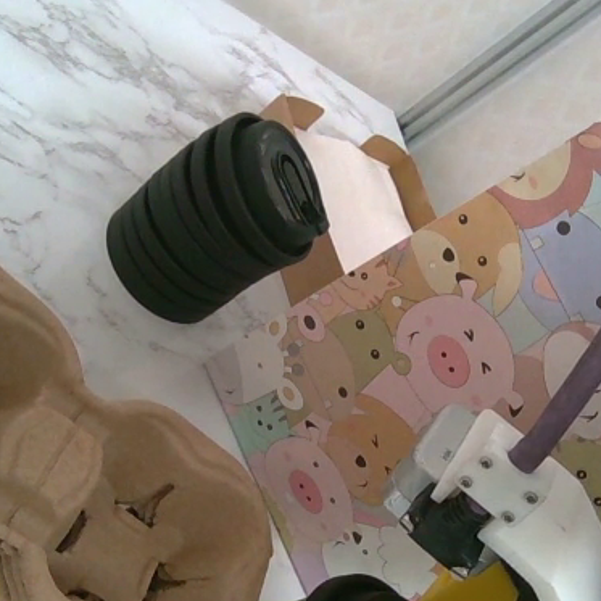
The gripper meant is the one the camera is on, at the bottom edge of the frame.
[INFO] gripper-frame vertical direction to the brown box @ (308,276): down
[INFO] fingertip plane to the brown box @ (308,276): 40.0 centimetres
